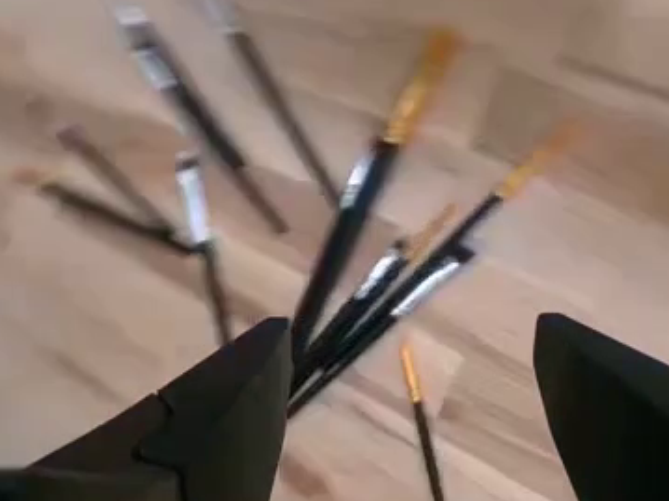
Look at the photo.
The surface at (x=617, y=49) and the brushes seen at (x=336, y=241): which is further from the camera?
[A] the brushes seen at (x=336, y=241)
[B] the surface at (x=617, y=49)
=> A
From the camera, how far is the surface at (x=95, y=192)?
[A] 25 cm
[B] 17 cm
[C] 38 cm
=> C
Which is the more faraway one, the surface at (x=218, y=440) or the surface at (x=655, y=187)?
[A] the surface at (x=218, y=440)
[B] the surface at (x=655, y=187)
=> B
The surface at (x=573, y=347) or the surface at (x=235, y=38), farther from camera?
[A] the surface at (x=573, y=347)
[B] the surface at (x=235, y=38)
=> B
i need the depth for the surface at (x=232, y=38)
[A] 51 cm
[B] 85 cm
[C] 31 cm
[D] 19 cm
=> C
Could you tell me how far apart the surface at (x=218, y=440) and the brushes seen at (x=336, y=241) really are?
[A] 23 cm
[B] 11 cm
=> A
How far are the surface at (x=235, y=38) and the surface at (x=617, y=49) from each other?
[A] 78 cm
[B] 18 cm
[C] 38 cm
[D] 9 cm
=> B
